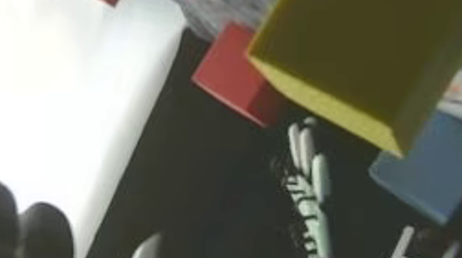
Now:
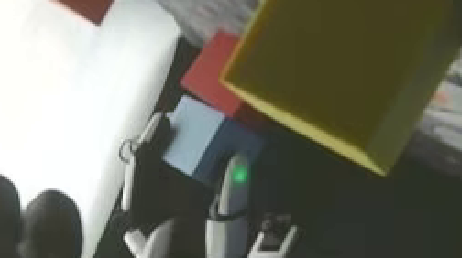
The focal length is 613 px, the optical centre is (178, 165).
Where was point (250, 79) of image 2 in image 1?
[275, 56]
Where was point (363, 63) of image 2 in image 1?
[392, 38]
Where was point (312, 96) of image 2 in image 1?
[340, 69]
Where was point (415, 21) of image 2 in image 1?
out of view
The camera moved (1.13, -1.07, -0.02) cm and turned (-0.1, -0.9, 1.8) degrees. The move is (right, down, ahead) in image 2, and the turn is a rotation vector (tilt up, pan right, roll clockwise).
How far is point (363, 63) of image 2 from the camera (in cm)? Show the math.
Same point in image 1: (392, 38)
Lens distortion: small
With the camera's turn undone = (392, 38) rotated by (0.1, 0.9, -1.8) degrees = (399, 29)
Disparity in x = 399 - 363 = 36 px
Pixels from centre = 399 - 178 = 221 px
Depth = (focal length * move right - pixels from centre * move ahead) / disparity = (613 * 1.13 - 221 * (-0.02)) / 36 = (692.69 - (-4.42)) / 36 = 697.11 / 36 = 19.4 cm
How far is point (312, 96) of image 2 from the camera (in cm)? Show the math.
Same point in image 1: (340, 69)
Lens distortion: small
With the camera's turn undone = (340, 69) rotated by (0.1, 0.9, -1.8) degrees = (347, 62)
Disparity in x = 347 - 312 = 35 px
Pixels from centre = 347 - 178 = 169 px
Depth = (focal length * move right - pixels from centre * move ahead) / disparity = (613 * 1.13 - 169 * (-0.02)) / 35 = (692.69 - (-3.38)) / 35 = 696.07 / 35 = 19.9 cm
